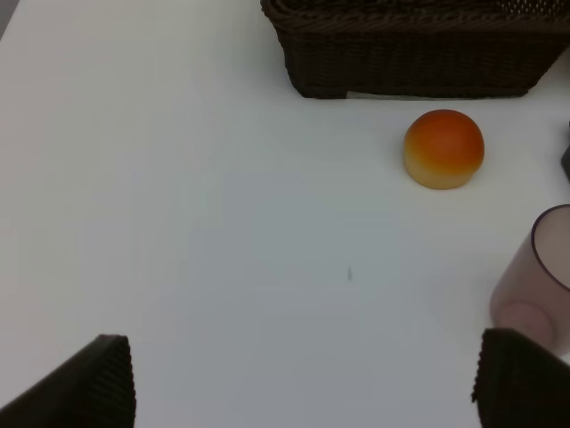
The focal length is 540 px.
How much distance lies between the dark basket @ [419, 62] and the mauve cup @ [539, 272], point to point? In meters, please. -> 0.238 m
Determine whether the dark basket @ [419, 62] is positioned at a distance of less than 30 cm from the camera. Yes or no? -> No
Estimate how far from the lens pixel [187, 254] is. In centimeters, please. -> 42.5 cm
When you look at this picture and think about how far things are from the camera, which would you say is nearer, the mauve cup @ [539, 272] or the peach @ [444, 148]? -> The mauve cup
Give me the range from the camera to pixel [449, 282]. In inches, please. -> 16.2 in
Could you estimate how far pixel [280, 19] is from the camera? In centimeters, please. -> 43.7 cm
